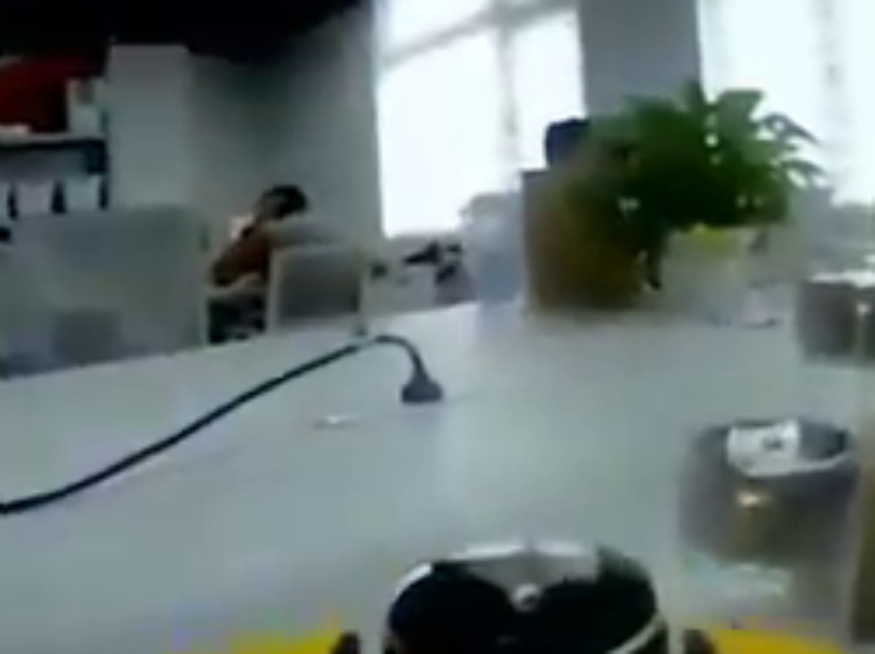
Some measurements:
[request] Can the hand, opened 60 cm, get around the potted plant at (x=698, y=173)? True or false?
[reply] True.
